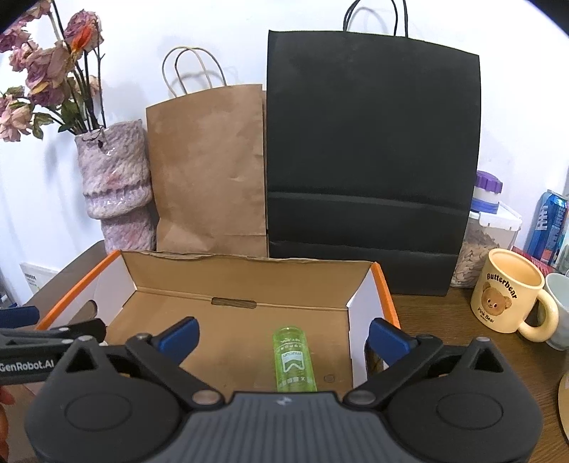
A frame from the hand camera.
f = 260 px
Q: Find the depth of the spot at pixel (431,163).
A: About 25.1 cm from the camera.
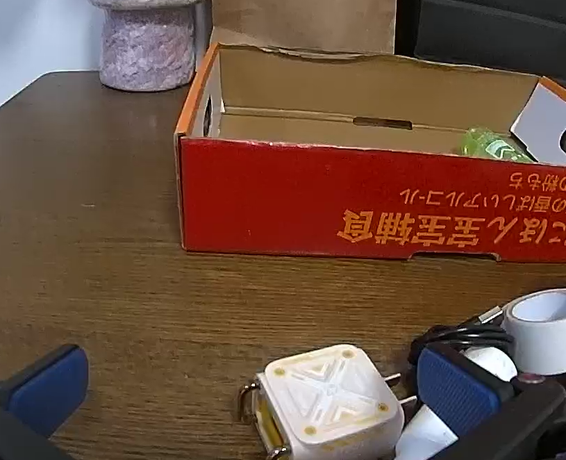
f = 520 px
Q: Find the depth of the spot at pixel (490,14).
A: About 47.7 cm from the camera.
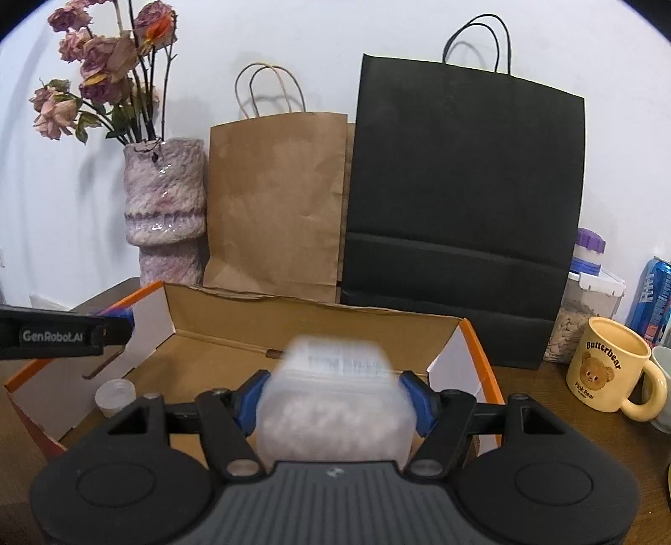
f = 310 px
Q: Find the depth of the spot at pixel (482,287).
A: About 30.4 cm from the camera.
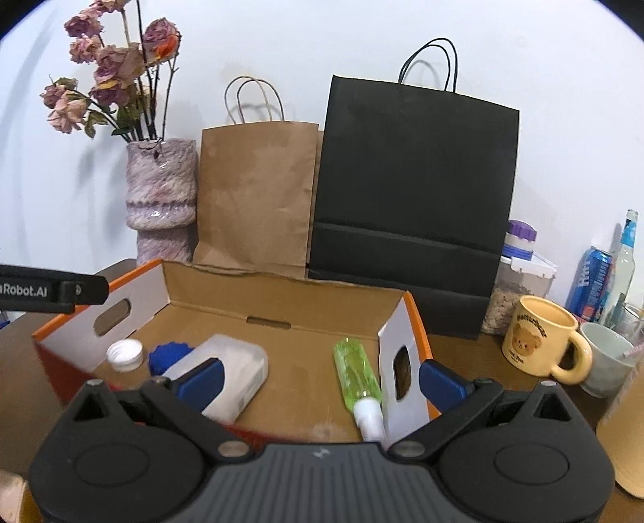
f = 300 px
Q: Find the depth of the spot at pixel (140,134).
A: About 37.1 cm from the camera.
